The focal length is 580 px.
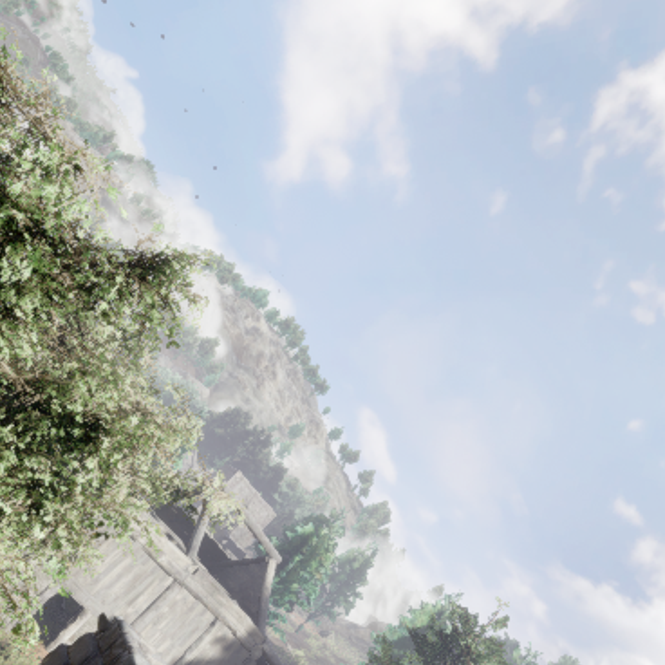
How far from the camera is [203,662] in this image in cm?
2208

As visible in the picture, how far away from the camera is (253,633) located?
23036 millimetres

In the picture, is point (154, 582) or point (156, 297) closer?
point (156, 297)

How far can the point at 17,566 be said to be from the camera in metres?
3.84

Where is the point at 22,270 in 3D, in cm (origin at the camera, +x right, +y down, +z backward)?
(-251, -47, -518)

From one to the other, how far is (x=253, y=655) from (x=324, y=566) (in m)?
13.4

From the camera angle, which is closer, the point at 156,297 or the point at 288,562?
the point at 156,297

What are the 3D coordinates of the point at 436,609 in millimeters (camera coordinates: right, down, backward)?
(7281, 19380, -37939)

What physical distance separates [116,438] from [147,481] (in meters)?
6.99

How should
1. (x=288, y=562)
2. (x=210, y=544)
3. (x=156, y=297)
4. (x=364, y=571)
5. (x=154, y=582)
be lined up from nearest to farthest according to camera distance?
(x=156, y=297) < (x=154, y=582) < (x=210, y=544) < (x=288, y=562) < (x=364, y=571)

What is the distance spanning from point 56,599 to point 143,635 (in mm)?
5214

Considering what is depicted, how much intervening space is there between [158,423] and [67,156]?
8.15 metres

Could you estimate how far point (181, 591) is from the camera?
2190cm

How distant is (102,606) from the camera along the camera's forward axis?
67.3ft

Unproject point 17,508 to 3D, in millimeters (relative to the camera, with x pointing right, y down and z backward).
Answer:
(-2936, 1717, -5759)

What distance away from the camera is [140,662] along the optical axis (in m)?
7.50

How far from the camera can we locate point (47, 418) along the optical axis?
6.62m

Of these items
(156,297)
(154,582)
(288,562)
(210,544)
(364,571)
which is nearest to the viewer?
(156,297)

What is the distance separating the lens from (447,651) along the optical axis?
21.8 m

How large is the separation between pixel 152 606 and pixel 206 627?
2.41 meters

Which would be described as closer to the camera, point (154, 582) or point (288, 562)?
point (154, 582)

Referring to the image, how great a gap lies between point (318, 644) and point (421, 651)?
4358 centimetres

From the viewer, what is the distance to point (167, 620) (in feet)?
70.7
